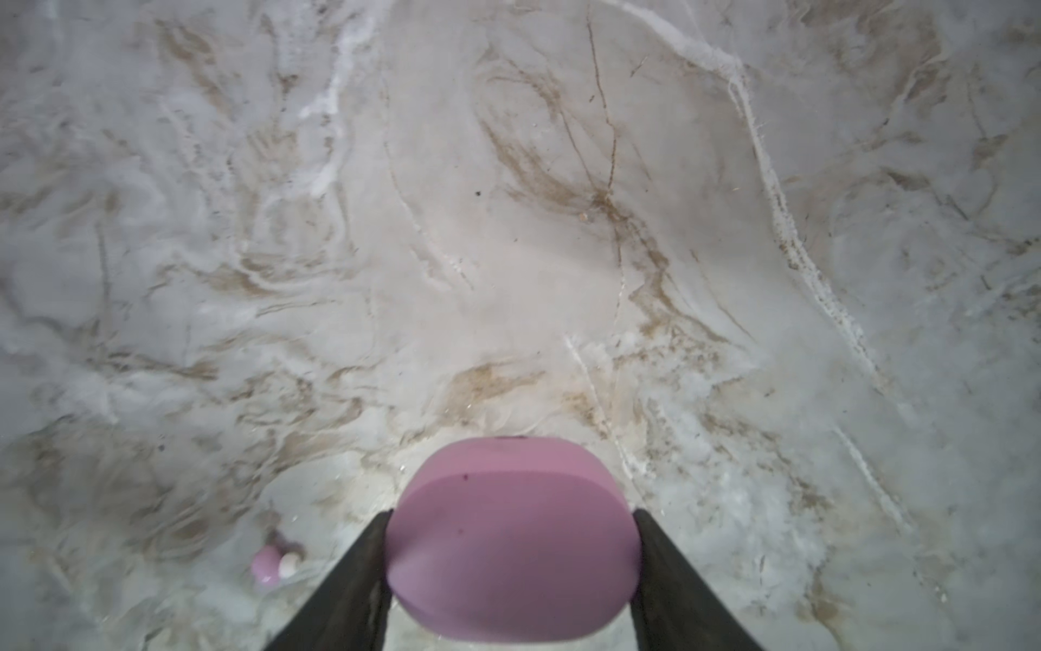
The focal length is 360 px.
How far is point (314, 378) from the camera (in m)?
0.232
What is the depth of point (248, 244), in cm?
23.4
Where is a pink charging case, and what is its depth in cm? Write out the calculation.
Location: (515, 536)
Opposite edges: (386, 540), (639, 540)
Apparent span = 639 - 386 = 253 px
True span ≈ 5.8 cm
Depth = focal length * true span / apparent span = 360 * 5.8 / 253 = 8.3 cm
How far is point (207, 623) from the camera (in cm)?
24.2
